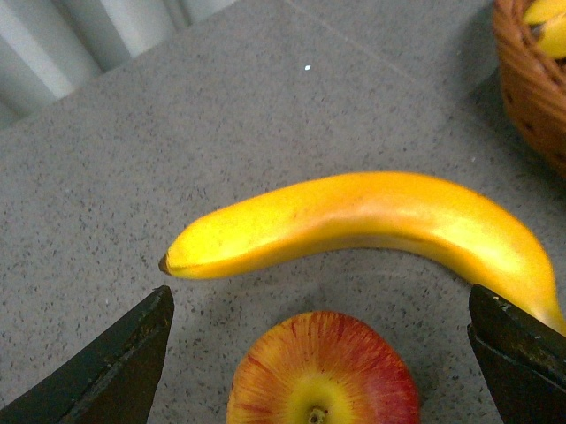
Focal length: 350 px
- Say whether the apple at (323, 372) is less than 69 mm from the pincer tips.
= yep
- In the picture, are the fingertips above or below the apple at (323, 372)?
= above
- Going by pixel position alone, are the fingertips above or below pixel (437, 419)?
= above
